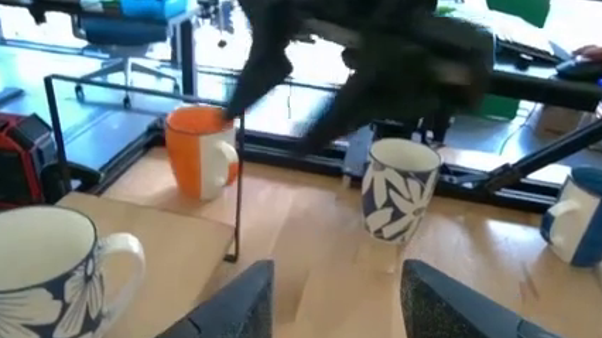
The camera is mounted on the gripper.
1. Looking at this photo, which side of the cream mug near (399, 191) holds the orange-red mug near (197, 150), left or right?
left
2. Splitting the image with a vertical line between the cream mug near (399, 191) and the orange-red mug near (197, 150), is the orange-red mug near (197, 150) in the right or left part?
left
